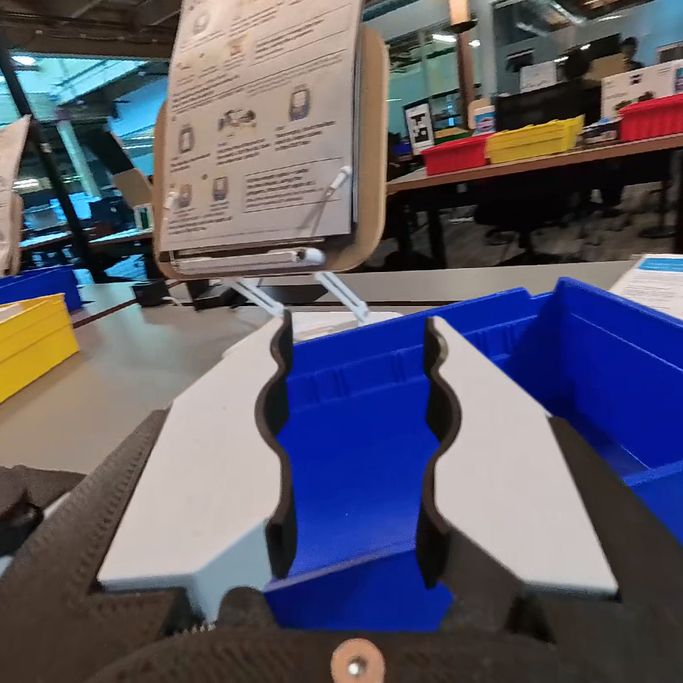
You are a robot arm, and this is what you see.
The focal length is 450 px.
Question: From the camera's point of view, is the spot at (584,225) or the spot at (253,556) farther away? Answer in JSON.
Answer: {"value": "spot at (584,225)"}

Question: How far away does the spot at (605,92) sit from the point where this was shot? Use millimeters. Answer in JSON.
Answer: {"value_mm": 1837}

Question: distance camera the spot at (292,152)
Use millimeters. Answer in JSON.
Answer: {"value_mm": 471}

